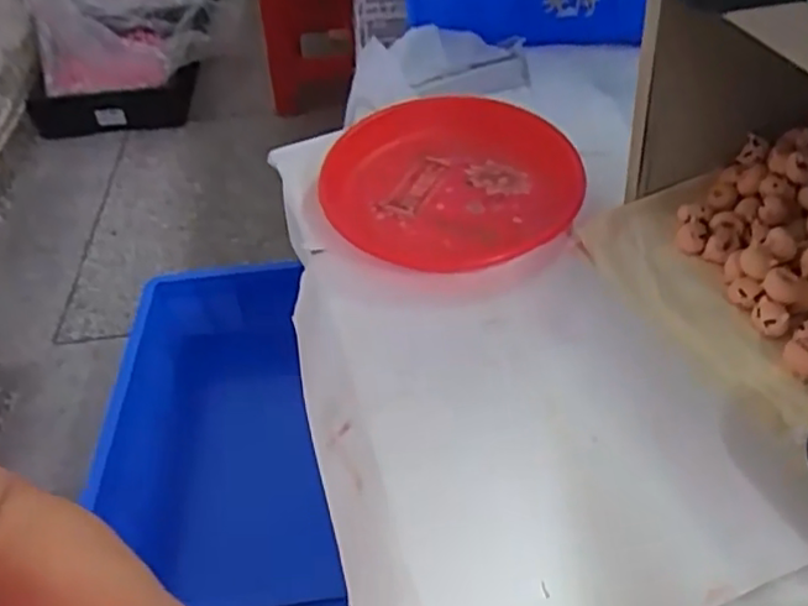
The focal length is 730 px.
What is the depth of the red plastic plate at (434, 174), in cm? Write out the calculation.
Edges: (316, 184), (586, 184)
Real span ~ 26.0 cm
Span in pixels = 586 - 316 = 270 px
Distance = focal length * real span / span in pixels = 730 * 26.0 / 270 = 70.3 cm
